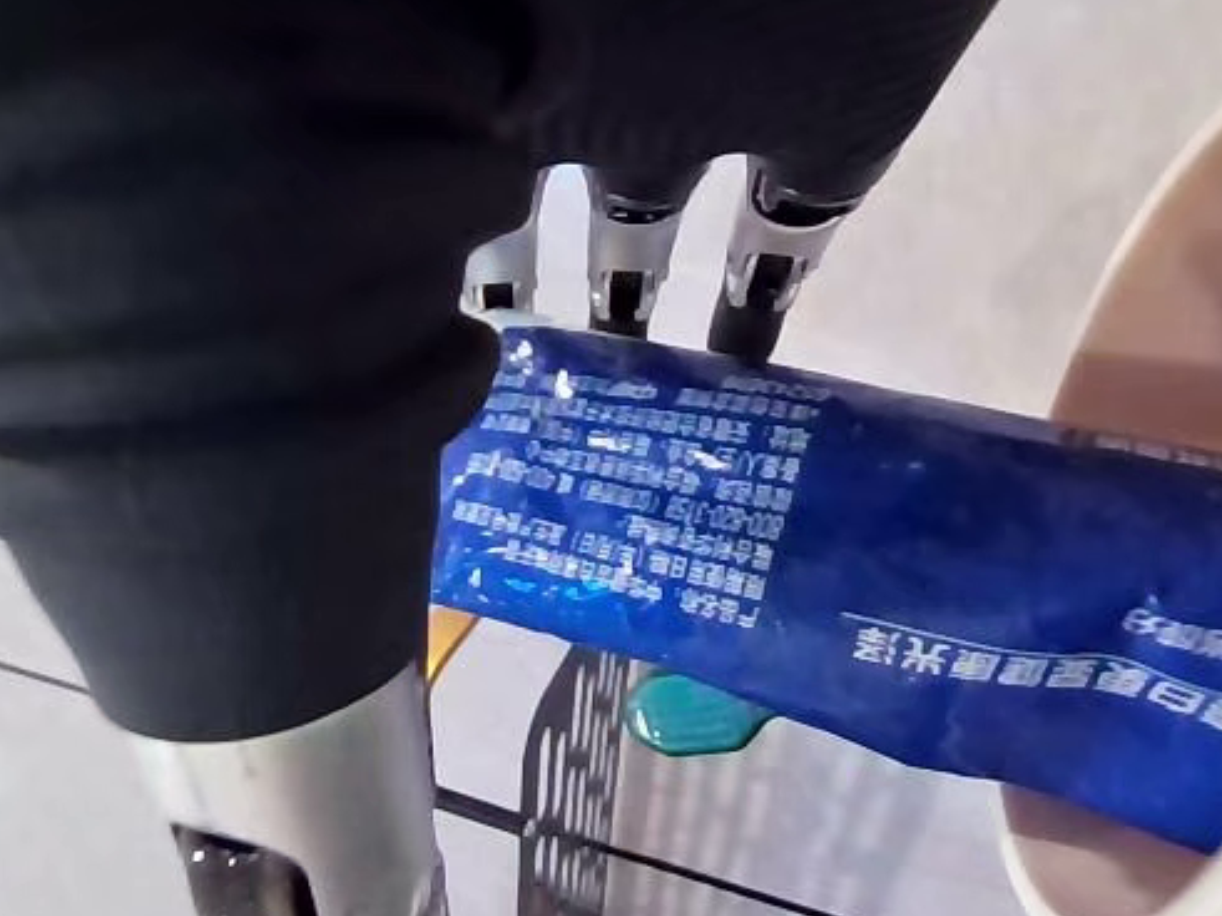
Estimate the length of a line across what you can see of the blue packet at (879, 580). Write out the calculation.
Actual span ≈ 5.0 cm
Edges: (834, 733), (932, 401)
Span in the image = √((932 - 834)² + (733 - 401)²) = 346 px
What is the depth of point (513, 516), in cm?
12.3
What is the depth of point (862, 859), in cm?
32.5
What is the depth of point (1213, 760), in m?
0.095
